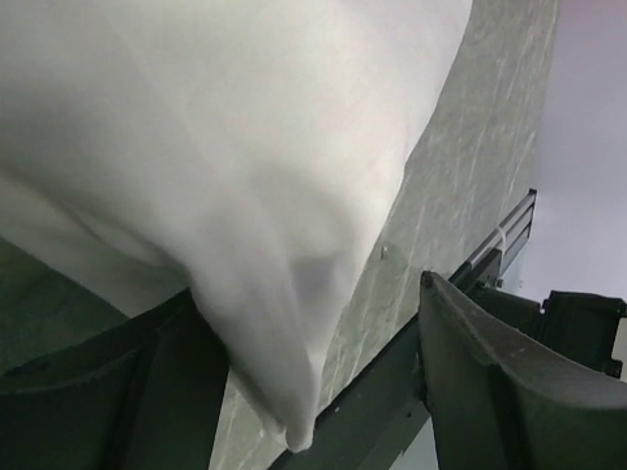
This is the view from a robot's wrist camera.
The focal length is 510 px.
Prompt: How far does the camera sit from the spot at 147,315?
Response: 0.107 m.

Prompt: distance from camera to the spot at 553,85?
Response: 0.622 m.

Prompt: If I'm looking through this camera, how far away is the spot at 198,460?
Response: 0.116 m.

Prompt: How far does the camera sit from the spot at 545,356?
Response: 0.084 m.

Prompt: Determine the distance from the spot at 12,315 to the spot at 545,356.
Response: 0.118 m.

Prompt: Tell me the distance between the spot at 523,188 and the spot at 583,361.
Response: 0.287 m.

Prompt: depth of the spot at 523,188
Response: 0.611 m.

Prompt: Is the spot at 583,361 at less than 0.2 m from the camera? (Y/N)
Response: N.

